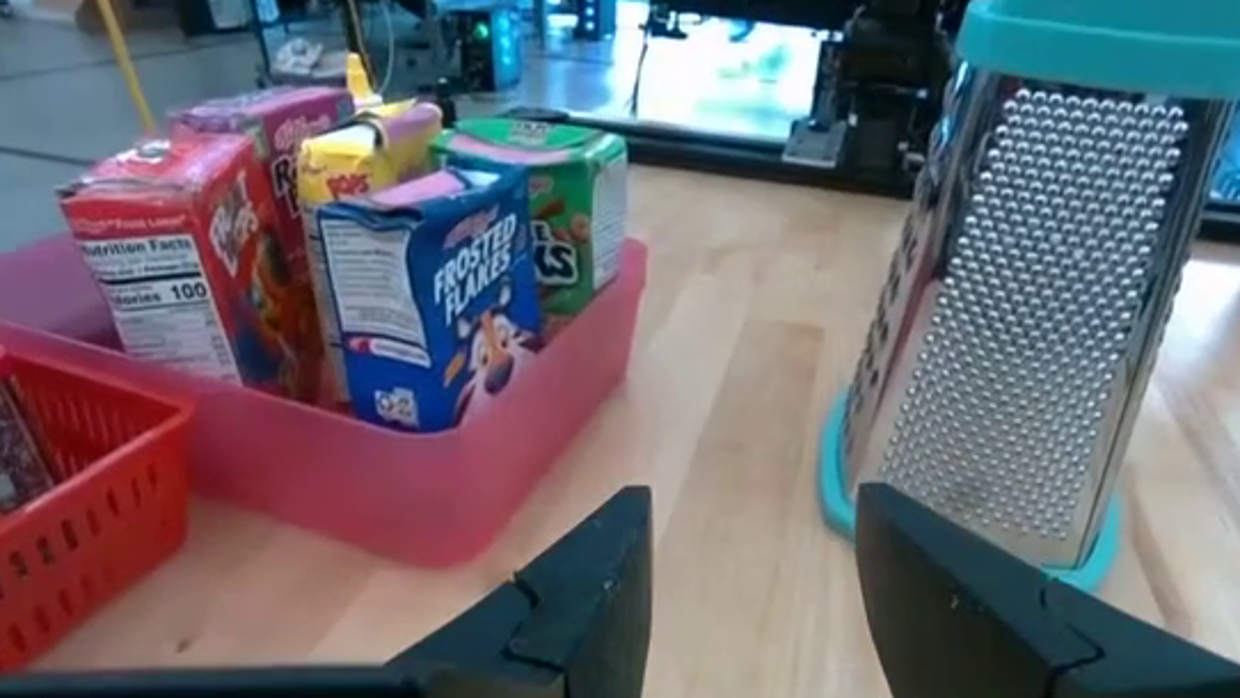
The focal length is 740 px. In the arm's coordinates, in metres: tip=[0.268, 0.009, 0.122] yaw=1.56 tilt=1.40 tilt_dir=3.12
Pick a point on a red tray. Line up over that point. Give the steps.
Red tray: at (58, 511)
Going straight down, the gripper lands: below the image
Offset right in the image ≈ -0.186 m
Offset up in the image ≈ 0.081 m
Image right, in the arm's axes = (cos(yaw), sin(yaw)) = (cos(1.56), sin(1.56)) = (0.011, 1.000)
Image up, in the arm's axes = (-sin(yaw), cos(yaw)) = (-1.000, 0.011)
Move = offset right × image right + offset up × image up = -0.186 × (0.011, 1.000) + 0.081 × (-1.000, 0.011) = (-0.083, -0.185) m
Target = tip + move = (0.268, 0.009) + (-0.083, -0.185) = (0.185, -0.176) m
Length of the move = √((-0.083)² + (-0.185)²) = 0.203 m
Lined up to begin with (within 0.02 m)? 0.203 ≥ 0.02, so no
